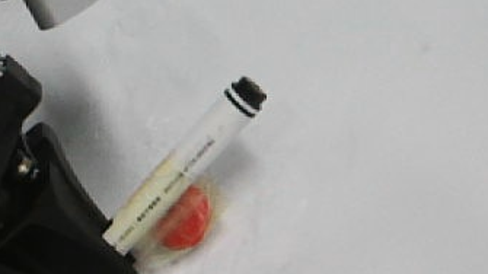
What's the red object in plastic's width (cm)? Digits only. 1.9
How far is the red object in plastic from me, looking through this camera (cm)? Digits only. 31.7
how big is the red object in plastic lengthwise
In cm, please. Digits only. 2.8
